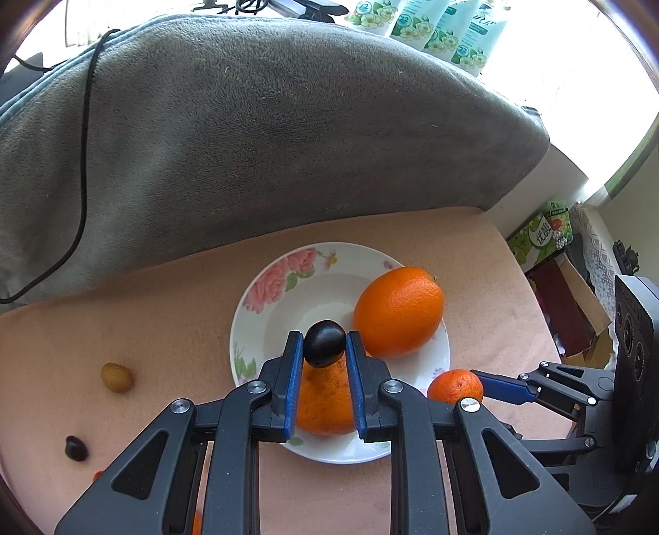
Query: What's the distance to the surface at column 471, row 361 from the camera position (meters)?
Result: 0.188 m
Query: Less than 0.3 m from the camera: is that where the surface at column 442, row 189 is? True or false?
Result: True
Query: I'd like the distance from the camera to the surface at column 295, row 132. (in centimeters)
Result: 10.9 cm
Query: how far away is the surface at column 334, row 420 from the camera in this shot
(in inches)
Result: 4.2 in
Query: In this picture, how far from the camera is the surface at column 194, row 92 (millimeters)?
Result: 73 mm
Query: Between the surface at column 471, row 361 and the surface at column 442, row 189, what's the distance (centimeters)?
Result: 16.4 cm
